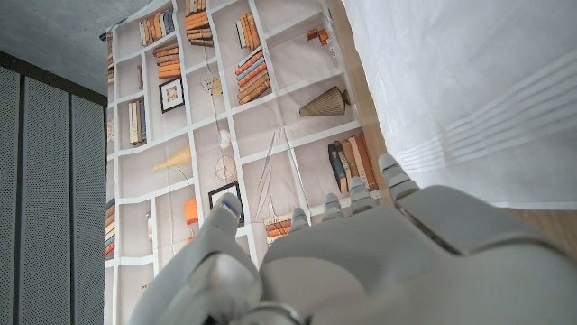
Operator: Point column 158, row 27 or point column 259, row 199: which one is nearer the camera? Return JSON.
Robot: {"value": "point column 259, row 199"}
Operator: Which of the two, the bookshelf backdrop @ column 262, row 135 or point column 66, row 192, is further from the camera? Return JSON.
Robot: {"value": "point column 66, row 192"}
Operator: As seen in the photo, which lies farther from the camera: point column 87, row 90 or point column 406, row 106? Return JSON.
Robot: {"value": "point column 87, row 90"}
